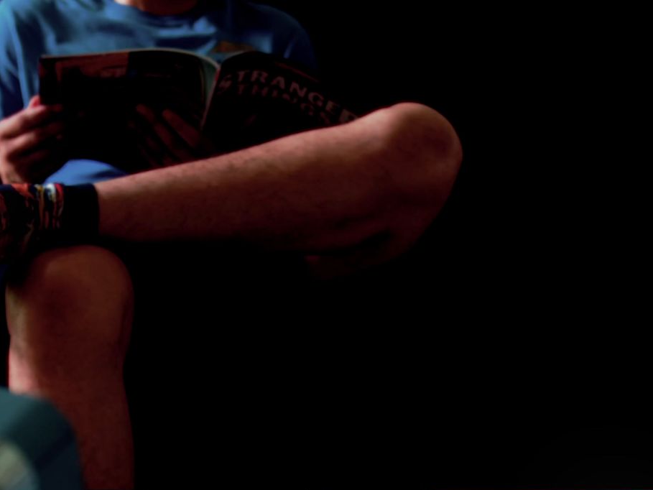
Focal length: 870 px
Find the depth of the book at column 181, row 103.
36.5 in.
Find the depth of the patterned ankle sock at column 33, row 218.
29.7 in.
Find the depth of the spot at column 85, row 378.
28.8 in.
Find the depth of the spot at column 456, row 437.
36.5 in.
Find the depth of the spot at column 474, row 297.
38.8 in.
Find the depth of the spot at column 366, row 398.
35.8 in.
